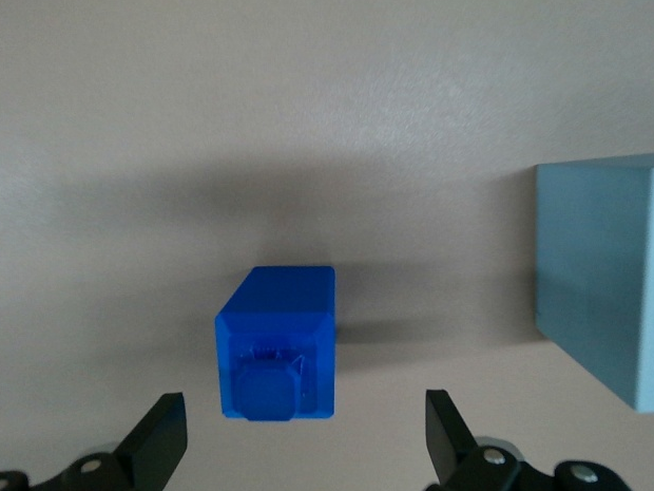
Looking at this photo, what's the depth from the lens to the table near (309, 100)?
20.5 cm
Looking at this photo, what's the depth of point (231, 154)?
21.1 cm
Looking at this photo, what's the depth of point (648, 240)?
13.5 cm
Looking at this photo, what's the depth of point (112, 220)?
21.9 cm
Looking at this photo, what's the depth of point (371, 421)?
23.9 cm
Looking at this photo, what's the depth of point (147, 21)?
19.9 cm
